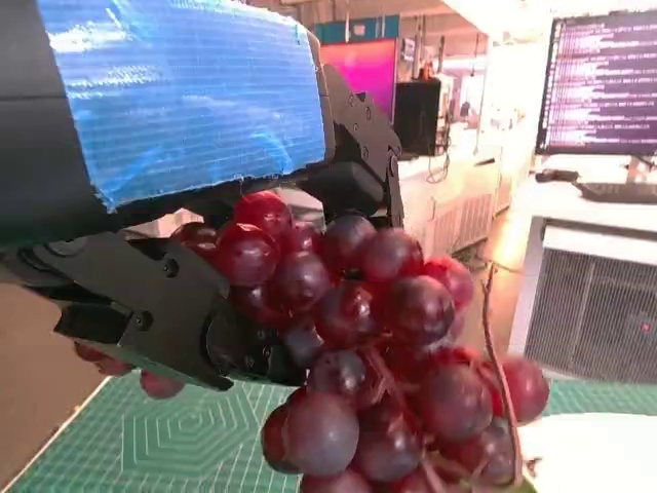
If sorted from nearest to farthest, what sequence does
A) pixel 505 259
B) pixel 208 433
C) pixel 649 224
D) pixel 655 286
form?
pixel 208 433 < pixel 649 224 < pixel 655 286 < pixel 505 259

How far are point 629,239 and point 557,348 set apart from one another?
62.5 cm

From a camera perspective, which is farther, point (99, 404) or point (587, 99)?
point (587, 99)

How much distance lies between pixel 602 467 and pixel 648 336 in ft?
4.542

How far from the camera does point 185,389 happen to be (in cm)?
36.9

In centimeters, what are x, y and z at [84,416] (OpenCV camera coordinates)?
(-20.3, 14.0, 33.4)

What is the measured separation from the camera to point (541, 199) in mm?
1088

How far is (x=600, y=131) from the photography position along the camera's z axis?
3.546ft

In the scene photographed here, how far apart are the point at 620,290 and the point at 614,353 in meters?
0.233

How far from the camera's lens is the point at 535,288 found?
1.417m

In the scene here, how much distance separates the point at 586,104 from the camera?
3.525 ft

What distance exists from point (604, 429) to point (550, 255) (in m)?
1.289

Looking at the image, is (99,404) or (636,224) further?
(636,224)

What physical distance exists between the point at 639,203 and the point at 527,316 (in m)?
0.577

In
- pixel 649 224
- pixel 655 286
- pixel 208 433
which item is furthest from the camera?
pixel 655 286

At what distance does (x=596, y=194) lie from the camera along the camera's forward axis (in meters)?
1.056

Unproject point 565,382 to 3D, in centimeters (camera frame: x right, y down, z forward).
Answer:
(23.2, 13.0, 38.9)

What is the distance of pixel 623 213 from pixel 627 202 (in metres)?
0.069

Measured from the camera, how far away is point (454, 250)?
113.70 inches

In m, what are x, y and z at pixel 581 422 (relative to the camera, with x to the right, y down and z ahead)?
(0.165, 0.113, 0.258)

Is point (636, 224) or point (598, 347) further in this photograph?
point (598, 347)

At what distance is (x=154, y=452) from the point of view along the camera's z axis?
0.990 ft

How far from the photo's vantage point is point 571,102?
3.564 ft
